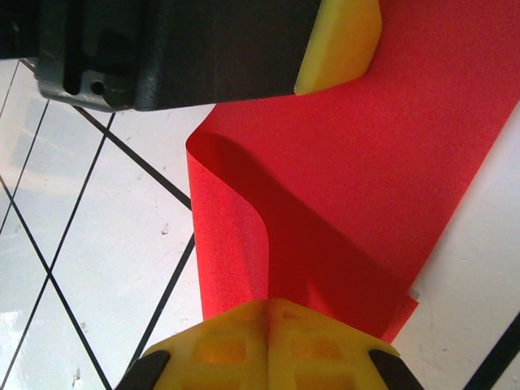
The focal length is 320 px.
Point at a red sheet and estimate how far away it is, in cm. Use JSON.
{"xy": [327, 192], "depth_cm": 9.8}
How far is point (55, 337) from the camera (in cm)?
19.1
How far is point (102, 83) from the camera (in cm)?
7.0
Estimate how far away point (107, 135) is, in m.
0.188
